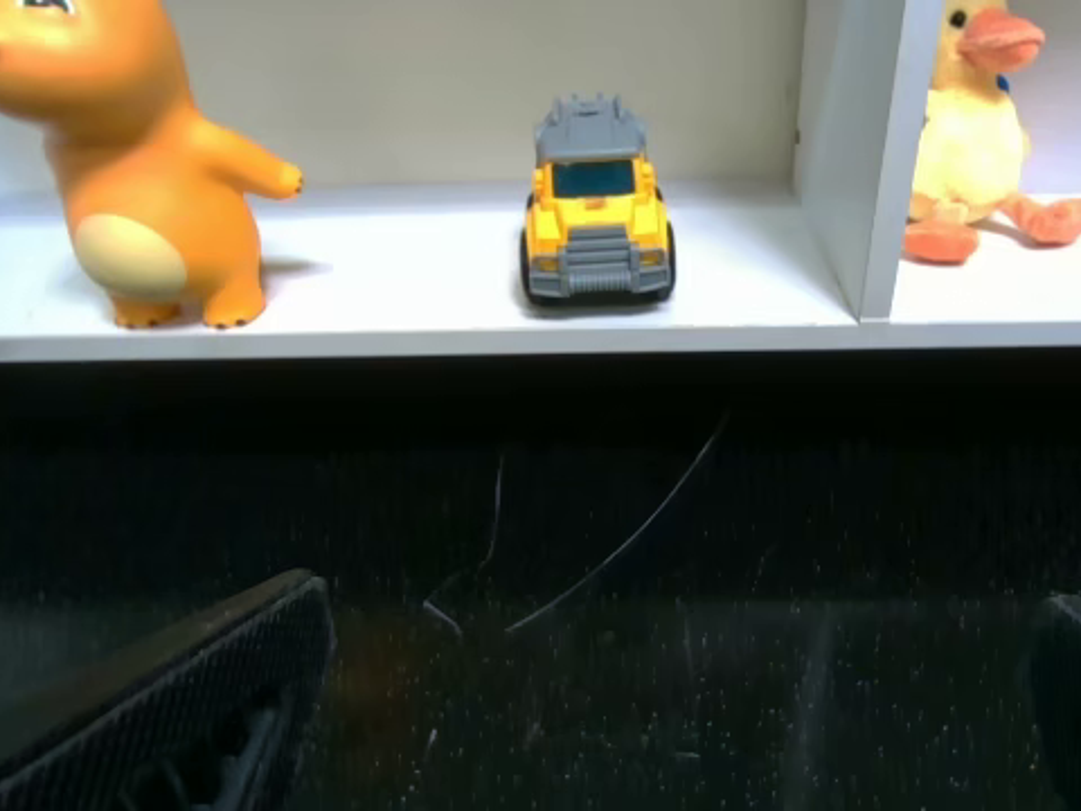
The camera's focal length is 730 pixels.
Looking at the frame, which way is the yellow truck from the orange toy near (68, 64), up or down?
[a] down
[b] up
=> [a]
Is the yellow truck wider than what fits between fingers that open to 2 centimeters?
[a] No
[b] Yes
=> [b]
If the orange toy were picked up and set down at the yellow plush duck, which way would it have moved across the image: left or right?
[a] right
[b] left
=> [a]
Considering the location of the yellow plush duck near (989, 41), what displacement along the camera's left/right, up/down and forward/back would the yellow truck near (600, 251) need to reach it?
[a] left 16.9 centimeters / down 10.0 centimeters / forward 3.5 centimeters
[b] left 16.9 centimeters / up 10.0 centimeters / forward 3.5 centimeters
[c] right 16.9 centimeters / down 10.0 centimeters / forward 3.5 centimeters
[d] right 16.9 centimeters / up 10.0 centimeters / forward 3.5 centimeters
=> [d]
